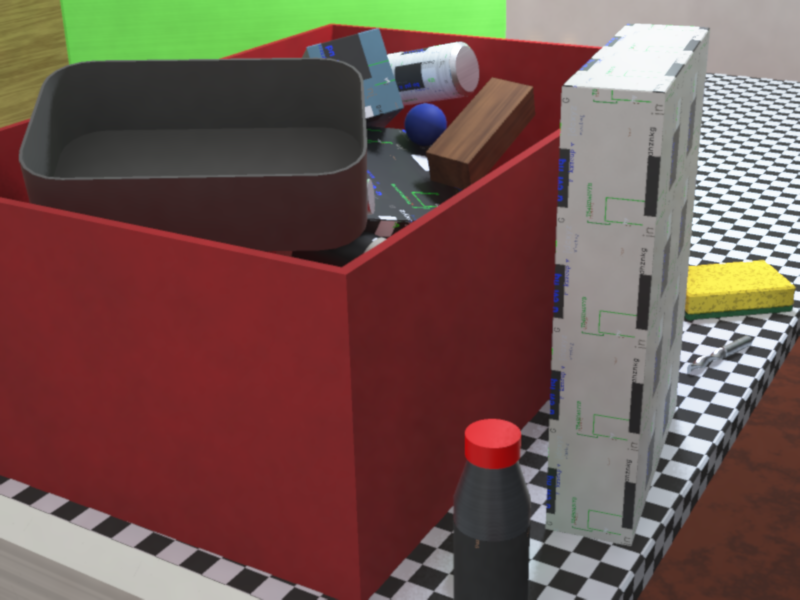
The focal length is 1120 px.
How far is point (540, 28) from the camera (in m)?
3.642
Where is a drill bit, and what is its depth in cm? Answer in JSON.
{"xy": [721, 353], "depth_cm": 96.6}
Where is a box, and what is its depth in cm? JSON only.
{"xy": [621, 272], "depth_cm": 66.0}
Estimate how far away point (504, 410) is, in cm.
83.0
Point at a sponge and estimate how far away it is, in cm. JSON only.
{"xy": [736, 290], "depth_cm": 103.7}
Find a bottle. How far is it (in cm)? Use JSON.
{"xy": [491, 516], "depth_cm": 60.2}
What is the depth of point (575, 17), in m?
3.676
